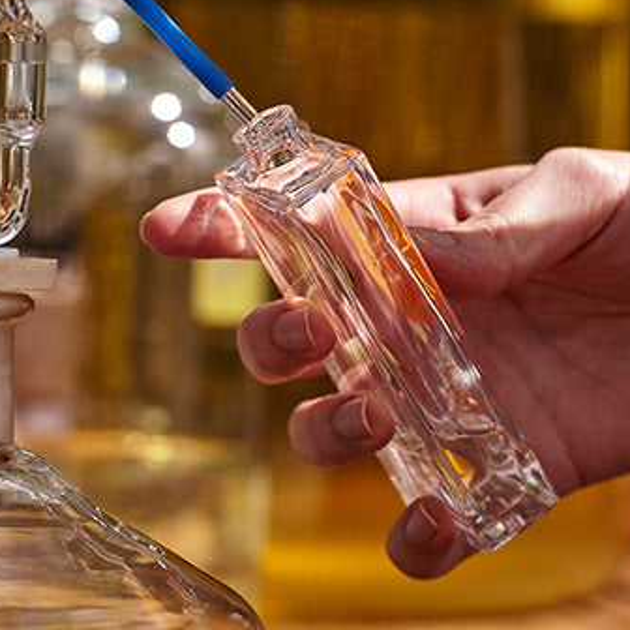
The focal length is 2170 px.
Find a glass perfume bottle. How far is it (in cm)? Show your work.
Pixel: (385, 321)
Edge pixels: (254, 119), (516, 531)
Apparent span = √((516 − 254)² + (531 − 119)²) = 488 px
Actual span ≈ 10.8 cm
Distance = focal length × actual span ÷ apparent span = 2170 × 10.8 ÷ 488 = 48.0 cm
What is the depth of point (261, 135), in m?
0.468
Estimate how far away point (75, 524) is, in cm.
44.7
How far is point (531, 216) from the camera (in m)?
0.541
